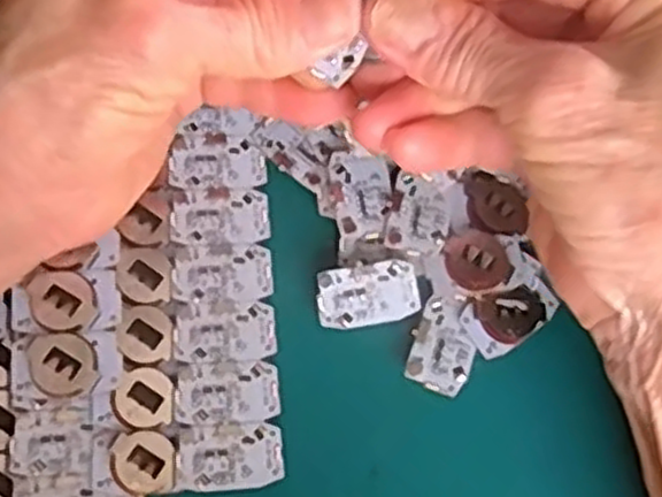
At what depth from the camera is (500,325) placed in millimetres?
251

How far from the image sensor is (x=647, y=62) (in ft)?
0.618

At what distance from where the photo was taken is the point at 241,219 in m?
0.266

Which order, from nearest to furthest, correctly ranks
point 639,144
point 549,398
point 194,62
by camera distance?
point 639,144
point 194,62
point 549,398

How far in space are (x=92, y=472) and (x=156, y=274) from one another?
0.197 ft

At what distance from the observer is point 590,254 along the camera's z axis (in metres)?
0.193

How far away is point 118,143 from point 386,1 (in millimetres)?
74

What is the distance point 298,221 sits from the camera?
0.875ft

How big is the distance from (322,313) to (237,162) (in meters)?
0.056

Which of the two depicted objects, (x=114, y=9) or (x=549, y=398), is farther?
(x=549, y=398)

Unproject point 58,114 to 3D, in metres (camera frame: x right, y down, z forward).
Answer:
(-0.062, -0.030, 0.193)

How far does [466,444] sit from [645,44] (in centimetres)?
12.3

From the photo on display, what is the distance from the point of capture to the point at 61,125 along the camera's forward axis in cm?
19.4

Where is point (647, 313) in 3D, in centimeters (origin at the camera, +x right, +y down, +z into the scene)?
(7.2, 1.5, 19.1)

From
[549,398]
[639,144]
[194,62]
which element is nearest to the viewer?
[639,144]

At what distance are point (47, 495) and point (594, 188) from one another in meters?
0.168

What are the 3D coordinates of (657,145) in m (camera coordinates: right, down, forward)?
(0.070, -0.022, 0.181)

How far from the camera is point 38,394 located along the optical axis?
9.52 inches

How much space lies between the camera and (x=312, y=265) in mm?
262

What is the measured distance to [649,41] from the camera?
19.1cm

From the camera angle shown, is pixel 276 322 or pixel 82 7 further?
pixel 276 322

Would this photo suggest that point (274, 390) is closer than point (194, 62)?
No

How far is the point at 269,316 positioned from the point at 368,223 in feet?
0.136
